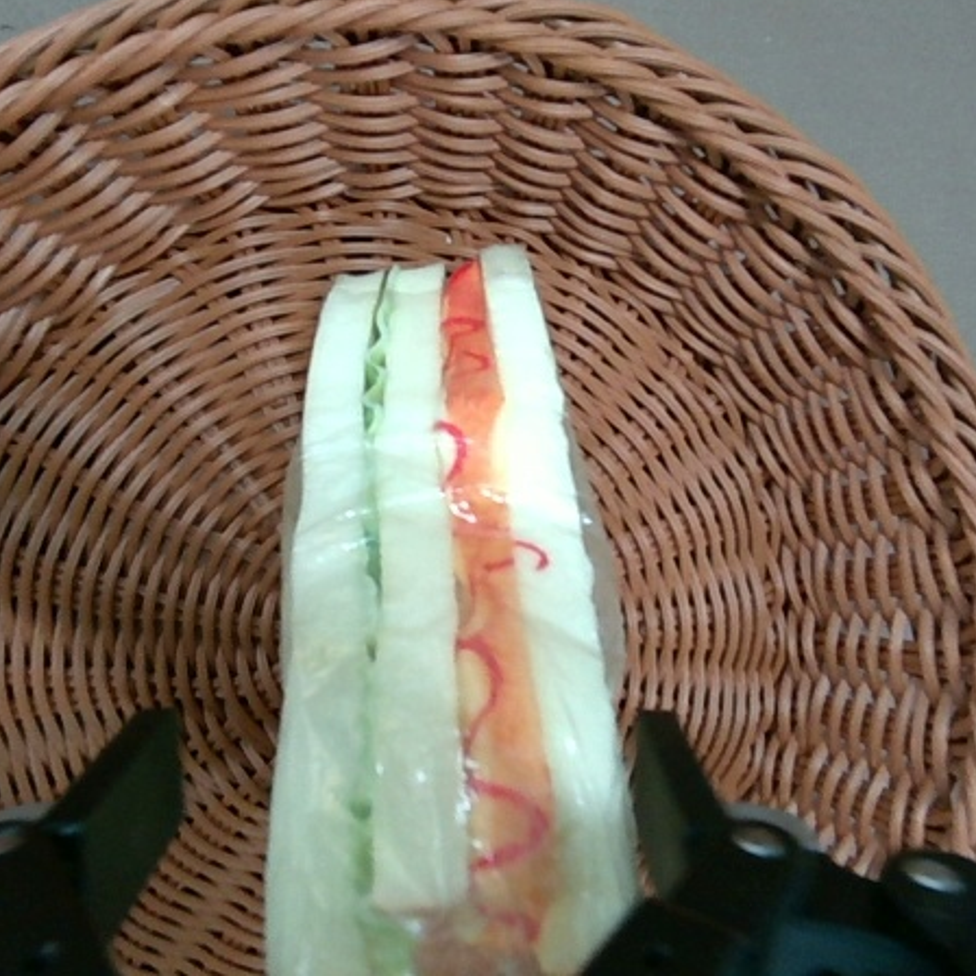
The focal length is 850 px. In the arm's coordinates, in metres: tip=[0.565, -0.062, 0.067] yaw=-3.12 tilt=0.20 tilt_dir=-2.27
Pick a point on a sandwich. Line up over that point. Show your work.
Sandwich: at (436, 630)
Spot straight below the gripper: (413, 734)
Gap right in the image ≈ 0.002 m
Gap up in the image ≈ 0.028 m
Image right, in the arm's axes = (cos(yaw), sin(yaw)) = (cos(-3.12), sin(-3.12)) = (-1.000, -0.022)
Image up, in the arm's axes = (-sin(yaw), cos(yaw)) = (0.022, -1.000)
Move = gap right · image right + gap up · image up = 0.002 · (-1.000, -0.022) + 0.028 · (0.022, -1.000) = (-0.001, -0.028) m
Target = tip + move = (0.565, -0.062) + (-0.001, -0.028) = (0.564, -0.090) m
Length of the move = √((-0.001)² + (-0.028)²) = 0.028 m
Lined up already (within 0.02 m)? 0.028 ≥ 0.02, so no
